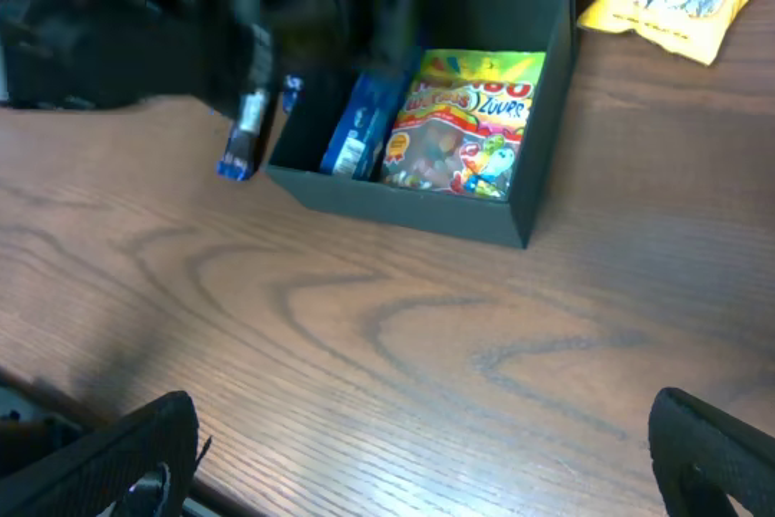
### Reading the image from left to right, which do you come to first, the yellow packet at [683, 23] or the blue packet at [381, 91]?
The blue packet.

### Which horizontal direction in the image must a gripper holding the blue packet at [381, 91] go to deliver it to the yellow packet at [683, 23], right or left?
Right.

